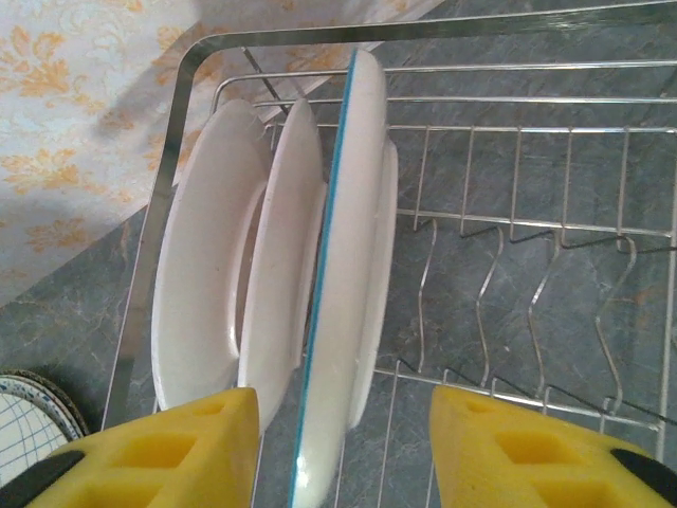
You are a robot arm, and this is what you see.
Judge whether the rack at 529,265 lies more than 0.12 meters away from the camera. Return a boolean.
True
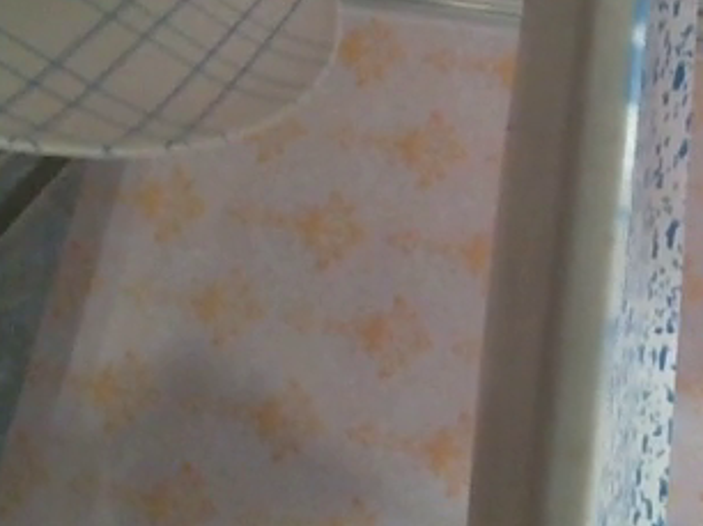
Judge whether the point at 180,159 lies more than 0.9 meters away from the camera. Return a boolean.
False
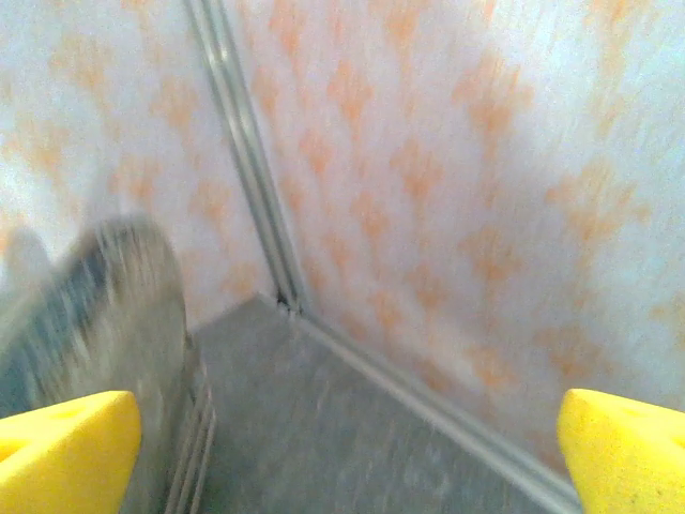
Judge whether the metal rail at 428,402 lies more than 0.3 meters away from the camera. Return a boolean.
True
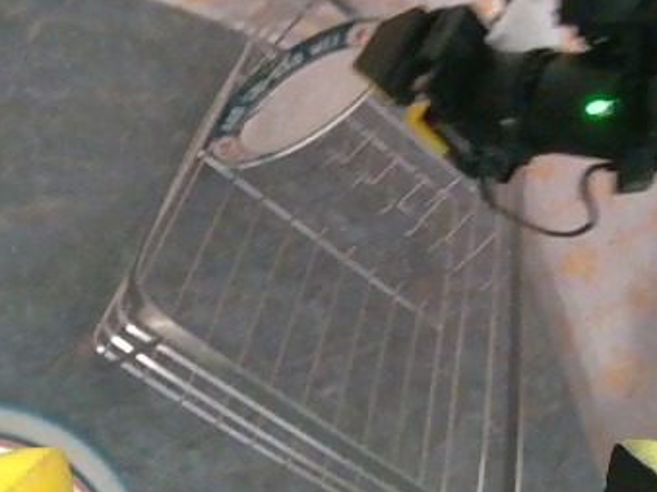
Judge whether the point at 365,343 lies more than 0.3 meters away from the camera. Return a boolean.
True
